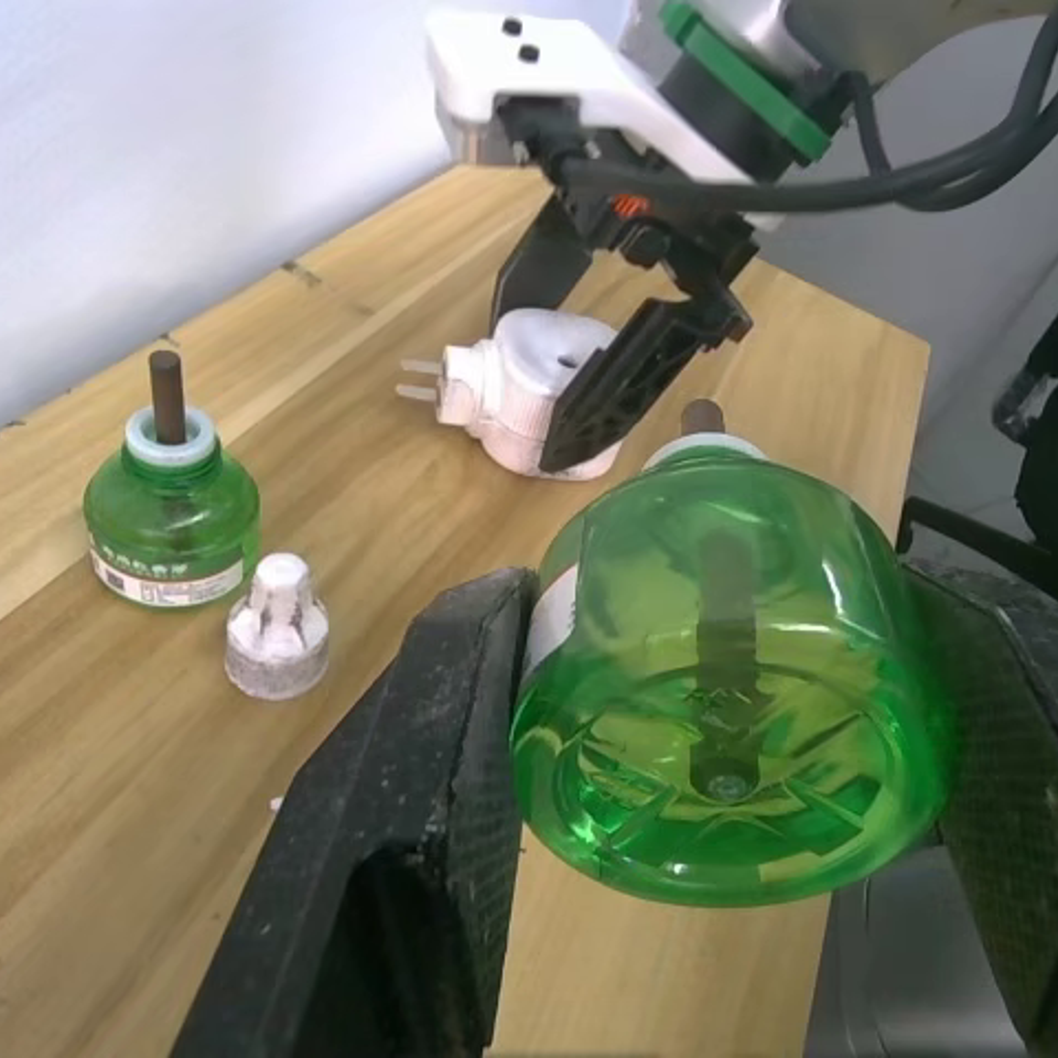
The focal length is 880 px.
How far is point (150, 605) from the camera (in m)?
0.25
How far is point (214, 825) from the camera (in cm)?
21.9
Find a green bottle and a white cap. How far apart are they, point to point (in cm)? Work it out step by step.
Green bottle: pixel (730, 726), depth ≈ 7.9 cm
White cap: pixel (276, 629), depth ≈ 23.9 cm
Offset in the image plane ≈ 10.8 cm
Depth offset = 23.9 - 7.9 = 16.0 cm
Straight-line distance = √(offset in the image plane² + depth offset²) = √(10.8² + 16.0²) = 19.3 cm
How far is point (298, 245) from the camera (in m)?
0.42
